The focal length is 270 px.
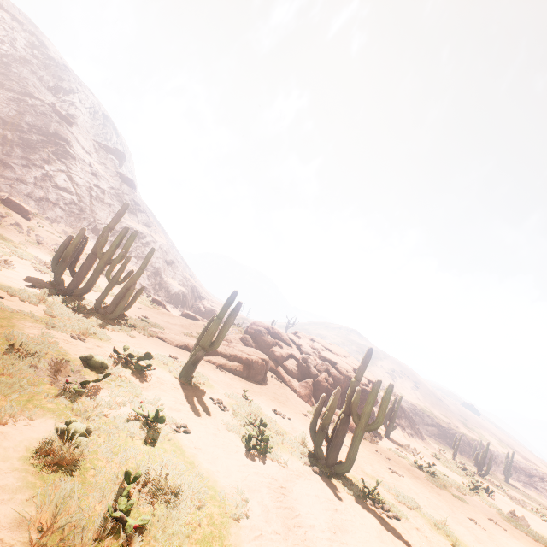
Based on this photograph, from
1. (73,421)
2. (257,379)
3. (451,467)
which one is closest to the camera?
(73,421)

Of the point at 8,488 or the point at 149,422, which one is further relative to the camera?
the point at 149,422

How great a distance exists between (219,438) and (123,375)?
2867 mm

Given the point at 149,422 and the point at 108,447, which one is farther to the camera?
the point at 149,422

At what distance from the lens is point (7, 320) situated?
649cm

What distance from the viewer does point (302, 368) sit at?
803 inches

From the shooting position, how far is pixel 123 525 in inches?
121

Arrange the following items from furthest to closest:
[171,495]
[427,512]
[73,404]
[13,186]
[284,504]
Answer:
1. [13,186]
2. [427,512]
3. [284,504]
4. [73,404]
5. [171,495]

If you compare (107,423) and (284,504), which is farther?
(284,504)

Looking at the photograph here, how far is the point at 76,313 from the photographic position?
33.4 feet

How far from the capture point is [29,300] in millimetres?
9195

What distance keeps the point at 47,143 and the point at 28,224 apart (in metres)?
27.4

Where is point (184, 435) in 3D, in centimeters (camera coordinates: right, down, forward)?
(-189, 343, 579)

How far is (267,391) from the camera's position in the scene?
1515 cm

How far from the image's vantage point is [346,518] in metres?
5.80

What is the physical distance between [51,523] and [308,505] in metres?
4.71

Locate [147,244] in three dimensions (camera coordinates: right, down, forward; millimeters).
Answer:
(-21117, -4796, 45812)

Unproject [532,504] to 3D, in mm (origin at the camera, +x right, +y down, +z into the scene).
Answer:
(27148, 24276, 28719)

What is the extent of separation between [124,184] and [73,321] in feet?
182

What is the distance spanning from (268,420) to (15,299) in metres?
9.21

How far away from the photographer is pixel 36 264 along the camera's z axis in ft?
54.2

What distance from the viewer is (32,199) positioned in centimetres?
3388

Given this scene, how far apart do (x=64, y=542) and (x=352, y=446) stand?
7.46m
